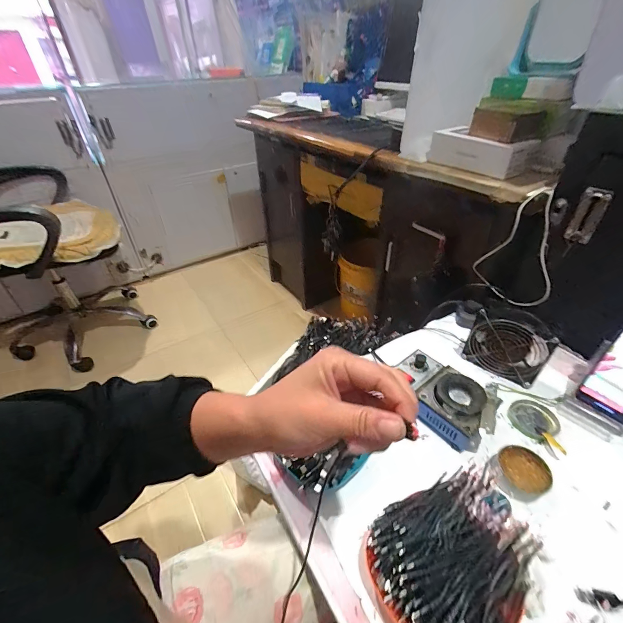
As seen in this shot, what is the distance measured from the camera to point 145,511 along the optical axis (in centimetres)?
84.2

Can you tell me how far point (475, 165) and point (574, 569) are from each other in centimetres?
63.0

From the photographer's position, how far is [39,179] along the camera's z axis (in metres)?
1.234

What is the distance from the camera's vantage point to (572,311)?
58.6cm

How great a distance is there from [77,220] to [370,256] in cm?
115.2

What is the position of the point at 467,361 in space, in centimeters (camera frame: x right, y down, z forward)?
(28.8, 9.2, 59.6)

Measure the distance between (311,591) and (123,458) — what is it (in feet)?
0.893

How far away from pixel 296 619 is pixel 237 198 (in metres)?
1.792

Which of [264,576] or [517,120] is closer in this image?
[264,576]

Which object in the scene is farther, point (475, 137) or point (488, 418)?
point (475, 137)

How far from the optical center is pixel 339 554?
371 mm

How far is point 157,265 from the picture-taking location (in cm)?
166.1

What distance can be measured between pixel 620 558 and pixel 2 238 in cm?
153.2

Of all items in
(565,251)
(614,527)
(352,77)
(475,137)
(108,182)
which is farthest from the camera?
(108,182)

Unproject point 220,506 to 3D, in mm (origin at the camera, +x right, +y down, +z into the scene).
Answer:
(-241, 518, 858)

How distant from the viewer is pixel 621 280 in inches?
21.22

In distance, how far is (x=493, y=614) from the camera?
0.306 metres

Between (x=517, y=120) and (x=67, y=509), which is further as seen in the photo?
(x=517, y=120)

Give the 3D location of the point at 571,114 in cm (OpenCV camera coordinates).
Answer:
(49.3, -37.4, 61.3)

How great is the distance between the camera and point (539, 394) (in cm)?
53.4

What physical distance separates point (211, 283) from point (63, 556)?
5.455 ft

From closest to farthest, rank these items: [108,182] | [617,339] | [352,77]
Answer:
[617,339], [352,77], [108,182]

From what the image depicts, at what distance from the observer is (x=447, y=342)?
25.12 inches
